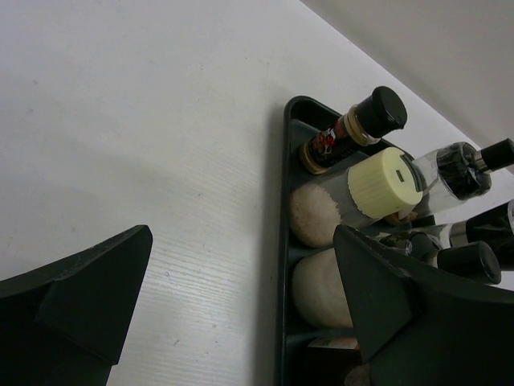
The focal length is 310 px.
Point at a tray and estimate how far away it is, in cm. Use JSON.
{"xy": [307, 117], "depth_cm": 35.6}
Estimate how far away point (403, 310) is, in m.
0.080
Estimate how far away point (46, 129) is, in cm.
21.1
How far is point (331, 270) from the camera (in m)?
0.239
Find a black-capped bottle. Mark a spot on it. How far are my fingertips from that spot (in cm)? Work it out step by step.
Where the fingertips would meet: pixel (241, 232), depth ~ 14.9 cm
Black-capped bottle: pixel (381, 114), depth ~ 25.8 cm
Ahead = object depth - fingertip depth = 25.8 - 14.9 = 10.9 cm
Right of the fingertips ~ 11.3 cm
Down from the fingertips ~ -8.5 cm
Total distance = sqrt(ahead**2 + right**2 + down**2) = sqrt(10.9**2 + 11.3**2 + (-8.5)**2) = 17.9 cm
